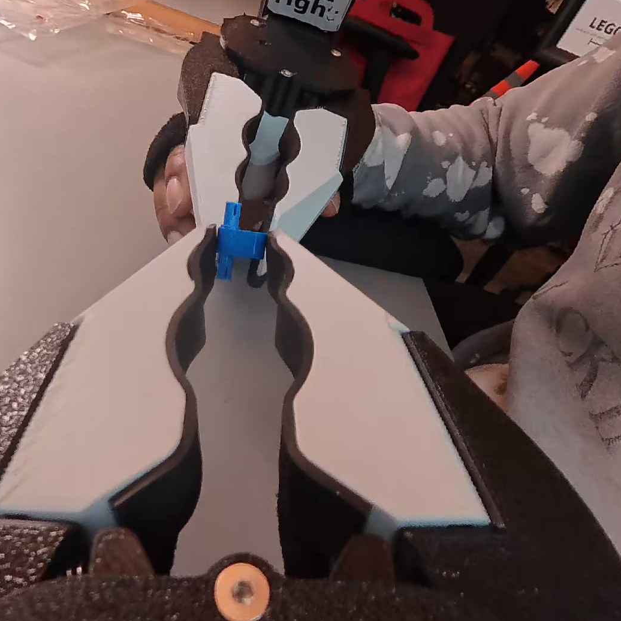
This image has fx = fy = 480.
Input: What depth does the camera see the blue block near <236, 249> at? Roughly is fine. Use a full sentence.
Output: Measured from the camera, the blue block near <236, 249> is 0.14 m away.
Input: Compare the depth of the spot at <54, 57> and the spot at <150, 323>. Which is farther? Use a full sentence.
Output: Looking at the spot at <54, 57> and the spot at <150, 323>, the one further back is the spot at <54, 57>.
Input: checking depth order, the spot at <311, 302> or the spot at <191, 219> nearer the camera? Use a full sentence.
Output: Comparing the spot at <311, 302> and the spot at <191, 219>, the smaller distance from the camera belongs to the spot at <311, 302>.
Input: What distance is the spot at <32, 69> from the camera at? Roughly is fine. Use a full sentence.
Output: The camera is separated from the spot at <32, 69> by 0.40 m.
